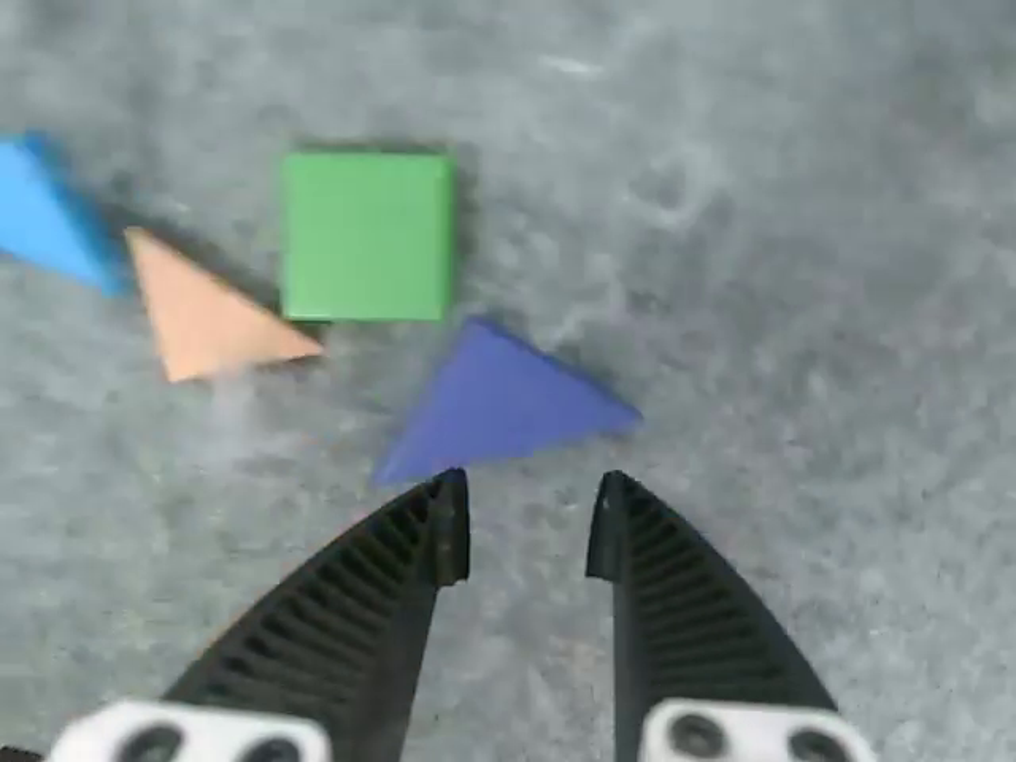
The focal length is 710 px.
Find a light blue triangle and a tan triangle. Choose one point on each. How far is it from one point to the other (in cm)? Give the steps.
Light blue triangle: at (48, 216), depth ≈ 14.5 cm
Tan triangle: at (205, 318), depth ≈ 15.8 cm
Gap in the image plane ≈ 3.3 cm
Depth gap = 15.8 - 14.5 = 1.3 cm
Straight-line distance = √(gap in the image plane² + depth gap²) = √(3.3² + 1.3²) = 3.5 cm
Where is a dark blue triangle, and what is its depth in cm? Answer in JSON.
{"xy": [499, 404], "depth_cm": 16.7}
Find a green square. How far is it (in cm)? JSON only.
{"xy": [367, 235], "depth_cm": 15.3}
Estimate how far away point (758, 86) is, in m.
0.16
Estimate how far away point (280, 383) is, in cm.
17.0
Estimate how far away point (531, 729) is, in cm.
20.5
